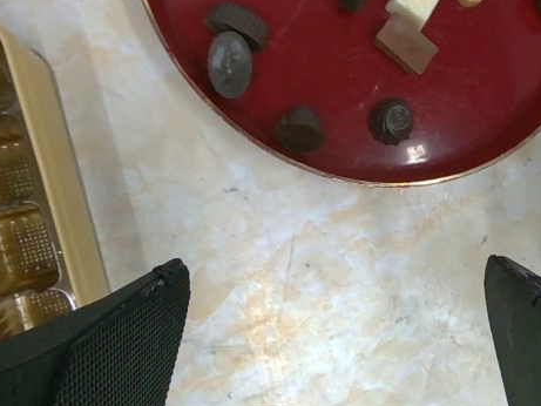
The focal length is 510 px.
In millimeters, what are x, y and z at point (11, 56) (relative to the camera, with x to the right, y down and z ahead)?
(-117, -67, 248)

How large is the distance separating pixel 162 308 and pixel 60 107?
21.6 cm

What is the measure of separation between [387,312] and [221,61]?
0.187 m

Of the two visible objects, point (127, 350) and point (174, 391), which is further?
point (174, 391)

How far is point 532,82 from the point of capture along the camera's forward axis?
1.068ft

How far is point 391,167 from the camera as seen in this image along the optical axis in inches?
12.58

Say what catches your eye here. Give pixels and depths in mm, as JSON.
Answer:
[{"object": "red plate", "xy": [324, 58], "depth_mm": 315}, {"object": "chocolate", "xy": [405, 44], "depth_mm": 301}]

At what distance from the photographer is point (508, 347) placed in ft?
0.398

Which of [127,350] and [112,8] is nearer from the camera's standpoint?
[127,350]

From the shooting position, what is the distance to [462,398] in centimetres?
33.1

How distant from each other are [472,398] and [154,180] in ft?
0.834

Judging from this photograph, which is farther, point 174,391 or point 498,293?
point 174,391

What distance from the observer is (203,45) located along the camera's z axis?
1.012ft

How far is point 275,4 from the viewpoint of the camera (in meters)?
0.312

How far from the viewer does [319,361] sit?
32.3 cm

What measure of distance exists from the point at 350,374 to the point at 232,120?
17.7 cm

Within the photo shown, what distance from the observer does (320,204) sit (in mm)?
321

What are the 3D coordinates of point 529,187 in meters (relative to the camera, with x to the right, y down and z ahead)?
(0.180, -0.011, 0.331)
